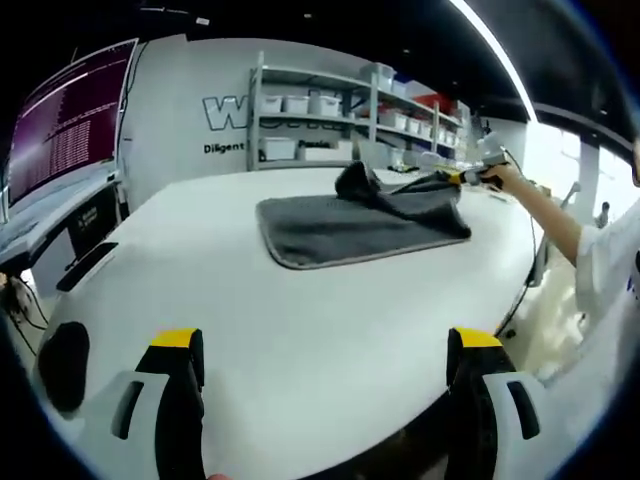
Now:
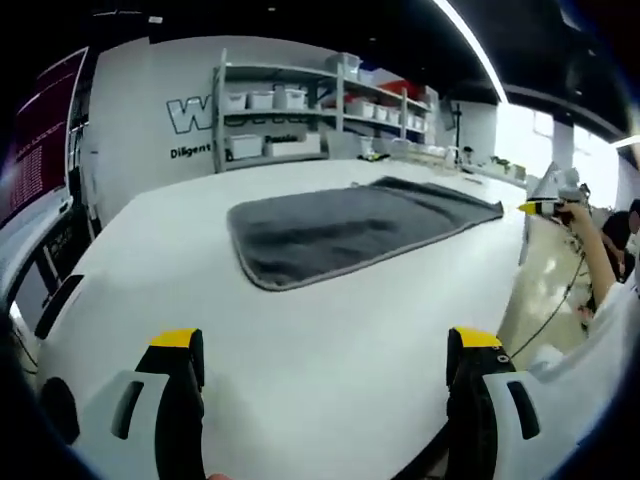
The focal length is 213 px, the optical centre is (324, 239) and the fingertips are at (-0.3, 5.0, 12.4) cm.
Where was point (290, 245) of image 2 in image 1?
[314, 234]
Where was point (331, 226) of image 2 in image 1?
[354, 223]
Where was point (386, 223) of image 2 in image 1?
[405, 224]
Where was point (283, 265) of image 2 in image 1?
[306, 249]
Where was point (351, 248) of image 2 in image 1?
[370, 242]
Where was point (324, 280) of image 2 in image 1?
[342, 265]
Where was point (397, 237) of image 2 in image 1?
[414, 236]
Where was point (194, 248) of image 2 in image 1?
[224, 231]
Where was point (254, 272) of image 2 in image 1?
[278, 252]
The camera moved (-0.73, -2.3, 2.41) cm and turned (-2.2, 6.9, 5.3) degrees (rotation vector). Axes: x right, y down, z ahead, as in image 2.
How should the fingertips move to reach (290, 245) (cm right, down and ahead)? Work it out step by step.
Same point in image 1: (314, 234)
Lens distortion: small
Without the rotation = (314, 234) rotated by (2.2, -6.9, -5.3) degrees = (287, 228)
Shift in y = 228 - 245 = -17 px
Pixels from centre = 228 - 239 = -11 px
Depth = (focal length · move down - pixels from centre · move ahead) / shift = (213 · (-2.3) - (-11) · 2.41) / (-17) = (-489.9 - (-26.51)) / (-17) = -463.39 / (-17) = 27.3 cm
Right of the camera = (x - centre x) · depth / focal length = (290 - 324) · 27.3 / 213 = -4.4 cm
Down from the camera = (y - centre y) · depth / focal length = (245 - 239) · 27.3 / 213 = 0.8 cm
From the fingertips = (right, down, depth) - fingertips = (-4.4, 0.8, 27.3) - (-0.3, 5.0, 12.4) = (-4.1, -4.2, 14.9) cm
Between the fingers? no
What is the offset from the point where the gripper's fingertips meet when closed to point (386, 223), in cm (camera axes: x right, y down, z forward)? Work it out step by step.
Same point in image 1: (405, 224)
Lens distortion: small
Without the rotation = (405, 224) rotated by (2.2, -6.9, -5.3) degrees = (375, 210)
Shift in y = 210 - 223 = -13 px
Pixels from centre = 210 - 239 = -29 px
Depth = (focal length · move down - pixels from centre · move ahead) / shift = (213 · (-2.3) - (-29) · 2.41) / (-13) = (-489.9 - (-69.89)) / (-13) = -420.01 / (-13) = 32.3 cm
Right of the camera ≈ 9.6 cm
Down from the camera ≈ -2.6 cm
From the fingertips = (right, down, depth) - fingertips = (9.6, -2.6, 32.3) - (-0.3, 5.0, 12.4) = (9.9, -7.6, 19.9) cm
Between the fingers? no
